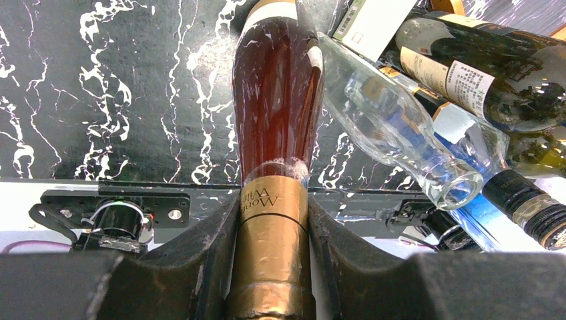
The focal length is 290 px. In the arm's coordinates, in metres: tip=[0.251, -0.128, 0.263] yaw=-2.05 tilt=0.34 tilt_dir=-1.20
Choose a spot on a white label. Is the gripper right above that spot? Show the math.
White label: at (468, 81)
Spot straight below the gripper: (228, 60)
Gap right in the picture ≈ 0.193 m
Gap up in the picture ≈ 0.016 m (measured parallel to the ground, though from here the point appears below the landing spot)
Picture right, in the arm's axes = (cos(yaw), sin(yaw)) = (cos(-2.05), sin(-2.05)) = (-0.461, -0.887)
Picture up, in the arm's axes = (-sin(yaw), cos(yaw)) = (0.887, -0.461)
Move = gap right * picture right + gap up * picture up = 0.193 * (-0.461, -0.887) + 0.016 * (0.887, -0.461) = (-0.075, -0.179) m
Target = tip + move = (0.251, -0.128) + (-0.075, -0.179) = (0.176, -0.307) m
Length of the move = sqrt((-0.075)^2 + (-0.179)^2) = 0.194 m
Lined up (within 0.02 m)? 0.194 >= 0.02, so no
